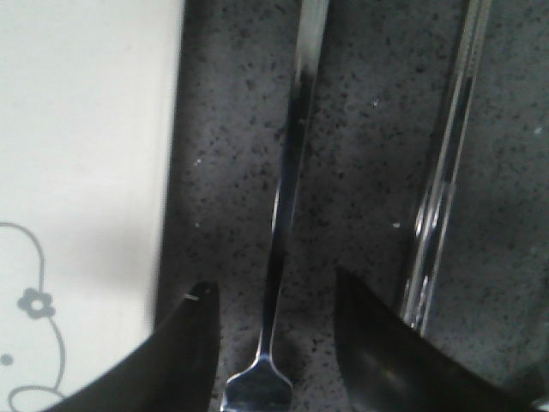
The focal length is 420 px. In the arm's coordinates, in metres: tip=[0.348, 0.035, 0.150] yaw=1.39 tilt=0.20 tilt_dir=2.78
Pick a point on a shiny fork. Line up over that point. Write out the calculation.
Shiny fork: at (286, 197)
Spot straight below the gripper: (278, 270)
Gap right in the picture ≈ 0.004 m
Gap up in the picture ≈ 0.026 m
Picture right, in the arm's axes = (cos(yaw), sin(yaw)) = (cos(1.39), sin(1.39)) = (0.180, 0.984)
Picture up, in the arm's axes = (-sin(yaw), cos(yaw)) = (-0.984, 0.180)
Move = gap right × picture right + gap up × picture up = 0.004 × (0.180, 0.984) + 0.026 × (-0.984, 0.180) = (-0.025, 0.009) m
Goal = tip + move = (0.348, 0.035) + (-0.025, 0.009) = (0.323, 0.044) m
Length of the move = √((-0.025)² + 0.009²) = 0.027 m
Lined up to begin with (within 0.02 m)? 0.027 ≥ 0.02, so no
